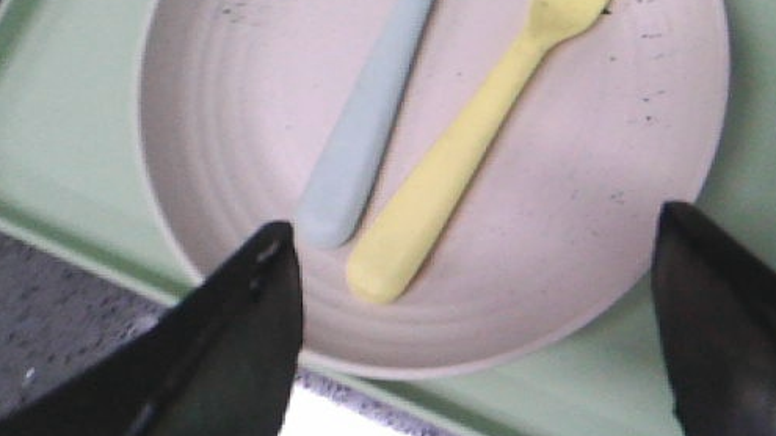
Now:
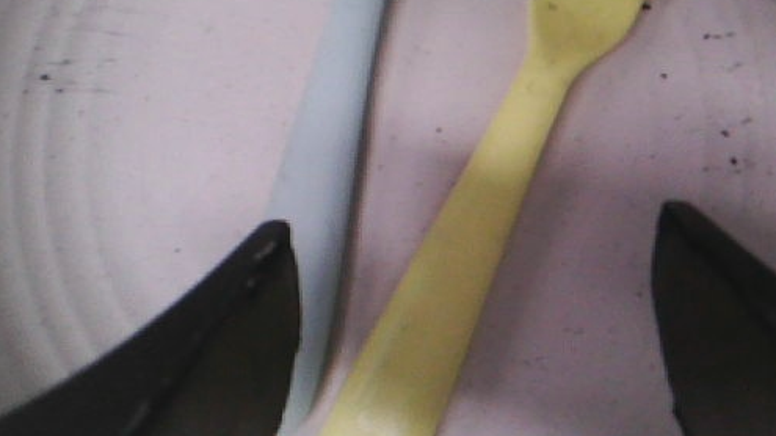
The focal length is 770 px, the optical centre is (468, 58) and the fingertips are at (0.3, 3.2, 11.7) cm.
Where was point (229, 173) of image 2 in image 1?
[325, 84]
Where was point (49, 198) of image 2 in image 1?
[218, 85]
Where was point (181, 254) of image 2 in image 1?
[288, 130]
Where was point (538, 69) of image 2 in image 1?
[526, 40]
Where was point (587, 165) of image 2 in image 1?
[551, 109]
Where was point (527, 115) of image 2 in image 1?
[514, 67]
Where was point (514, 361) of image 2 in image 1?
[485, 227]
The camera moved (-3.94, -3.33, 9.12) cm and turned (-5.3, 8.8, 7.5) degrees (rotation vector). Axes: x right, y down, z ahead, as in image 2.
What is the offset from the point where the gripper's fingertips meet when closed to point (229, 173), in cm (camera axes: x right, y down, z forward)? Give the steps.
In image 1: (325, 84)
Lens distortion: small
Without the rotation = (325, 84) rotated by (5.3, -8.8, -7.5) degrees = (198, 40)
Disparity in y = 40 - 173 = -133 px
Pixels from centre = 40 - 58 = -18 px
Depth = (focal length · move down - pixels from centre · move ahead) / disparity = (770 · (-3.33) - (-18) · 9.12) / (-133) = (-2564.1 - (-164.16)) / (-133) = -2399.94 / (-133) = 18.0 cm
Right of the camera = (x - centre x) · depth / focal length = (229 - 468) · 18.0 / 770 = -5.6 cm
Down from the camera = (y - centre y) · depth / focal length = (173 - 58) · 18.0 / 770 = 2.7 cm
Offset = (right, down, depth) - fingertips = (-5.6, 2.7, 18.0) - (0.3, 3.2, 11.7) = (-5.9, -0.5, 6.3) cm
Between the fingers? no
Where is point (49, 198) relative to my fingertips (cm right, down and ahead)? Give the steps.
In image 1: (218, 85)
Lens distortion: small
Without the rotation = (218, 85) rotated by (5.3, -8.8, -7.5) degrees = (81, 56)
Disparity in y = 56 - 198 = -142 px
Pixels from centre = 56 - 58 = -2 px
Depth = (focal length · move down - pixels from centre · move ahead) / disparity = (770 · (-3.33) - (-2) · 9.12) / (-142) = (-2564.1 - (-18.24)) / (-142) = -2545.86 / (-142) = 17.9 cm
Right of the camera ≈ -9.6 cm
Down from the camera ≈ 3.2 cm
Offset = (right, down, depth) - fingertips = (-9.6, 3.2, 17.9) - (0.3, 3.2, 11.7) = (-9.9, 0.0, 6.2) cm
Between the fingers? no
